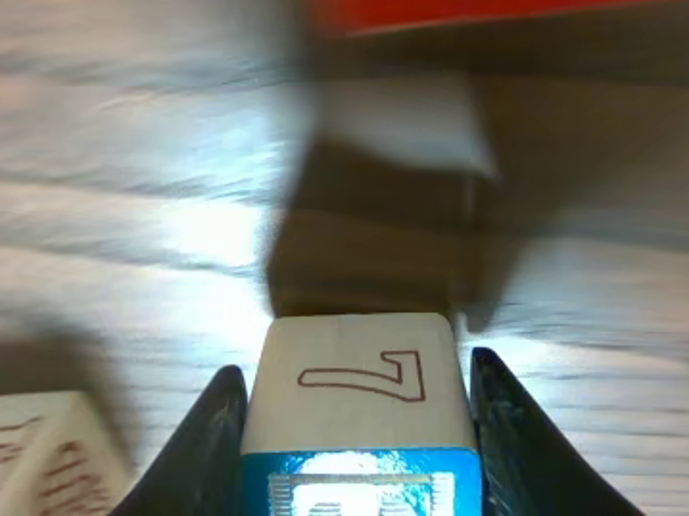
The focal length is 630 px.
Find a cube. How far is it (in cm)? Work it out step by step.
Location: (359, 445)
Edges: (248, 422), (471, 422)
Span in pixels = 471 - 248 = 223 px
Actual span ~ 2.6 cm
Depth = focal length * actual span / span in pixels = 630 * 2.6 / 223 = 7.3 cm
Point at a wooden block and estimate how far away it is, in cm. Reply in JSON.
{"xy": [20, 470], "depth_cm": 11.0}
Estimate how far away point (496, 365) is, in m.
0.086
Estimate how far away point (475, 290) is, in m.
0.099
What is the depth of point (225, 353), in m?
0.113
